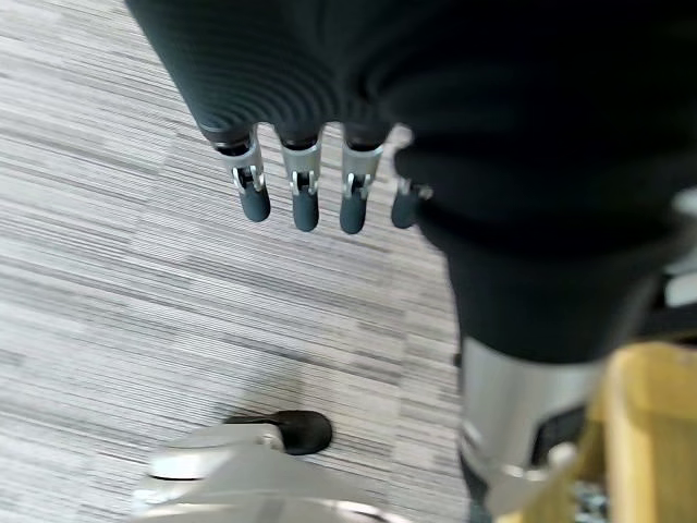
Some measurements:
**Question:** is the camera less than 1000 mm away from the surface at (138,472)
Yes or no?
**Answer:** yes

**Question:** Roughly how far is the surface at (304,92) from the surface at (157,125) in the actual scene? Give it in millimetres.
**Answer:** approximately 747 mm

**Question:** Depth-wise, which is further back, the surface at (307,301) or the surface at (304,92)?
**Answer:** the surface at (307,301)

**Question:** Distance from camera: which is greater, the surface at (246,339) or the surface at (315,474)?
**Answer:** the surface at (246,339)

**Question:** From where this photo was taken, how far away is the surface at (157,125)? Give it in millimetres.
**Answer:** approximately 657 mm

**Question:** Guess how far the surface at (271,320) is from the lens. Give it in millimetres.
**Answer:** approximately 594 mm

